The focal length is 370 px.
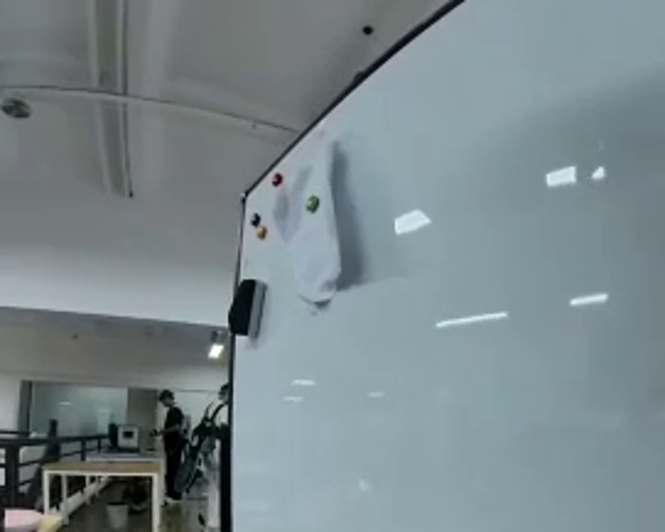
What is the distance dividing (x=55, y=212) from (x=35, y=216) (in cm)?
18.8

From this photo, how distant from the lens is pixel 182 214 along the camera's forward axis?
12.028 feet

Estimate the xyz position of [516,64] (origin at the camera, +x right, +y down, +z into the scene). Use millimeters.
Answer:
(205, -244, 400)

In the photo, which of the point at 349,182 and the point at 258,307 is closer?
the point at 349,182

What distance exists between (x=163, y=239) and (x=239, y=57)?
1.838 metres

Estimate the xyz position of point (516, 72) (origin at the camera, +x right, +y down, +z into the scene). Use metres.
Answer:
(0.203, -0.233, 0.397)

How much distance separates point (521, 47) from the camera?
1.315 ft

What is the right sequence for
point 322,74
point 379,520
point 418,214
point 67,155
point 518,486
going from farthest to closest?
point 67,155
point 322,74
point 418,214
point 379,520
point 518,486

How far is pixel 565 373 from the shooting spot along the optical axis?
26.3 cm

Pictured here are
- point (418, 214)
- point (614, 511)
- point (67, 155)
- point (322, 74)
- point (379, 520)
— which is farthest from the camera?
point (67, 155)

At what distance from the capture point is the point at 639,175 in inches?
10.31

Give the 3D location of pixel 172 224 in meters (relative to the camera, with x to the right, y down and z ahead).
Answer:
(-1.547, -0.447, 3.595)

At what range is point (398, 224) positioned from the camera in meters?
0.486

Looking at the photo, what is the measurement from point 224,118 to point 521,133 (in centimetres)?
276.2

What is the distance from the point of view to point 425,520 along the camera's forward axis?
1.036 ft

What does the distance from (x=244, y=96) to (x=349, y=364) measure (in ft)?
8.827

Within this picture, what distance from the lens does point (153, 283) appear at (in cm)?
332.2

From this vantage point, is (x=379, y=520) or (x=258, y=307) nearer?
(x=379, y=520)

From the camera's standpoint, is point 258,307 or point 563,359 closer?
point 563,359

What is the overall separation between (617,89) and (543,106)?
0.252 feet

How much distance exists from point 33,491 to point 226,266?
10.855 feet

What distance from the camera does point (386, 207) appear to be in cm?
51.6

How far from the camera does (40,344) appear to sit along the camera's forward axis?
4629 mm
